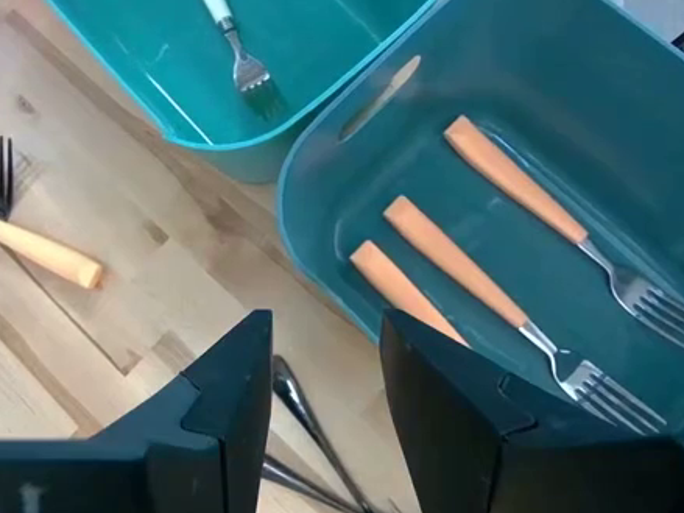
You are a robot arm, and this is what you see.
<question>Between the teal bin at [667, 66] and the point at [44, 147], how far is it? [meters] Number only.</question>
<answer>0.377</answer>
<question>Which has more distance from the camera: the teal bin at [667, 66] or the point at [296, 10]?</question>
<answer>point at [296, 10]</answer>
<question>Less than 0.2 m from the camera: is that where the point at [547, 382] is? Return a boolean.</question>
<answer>False</answer>
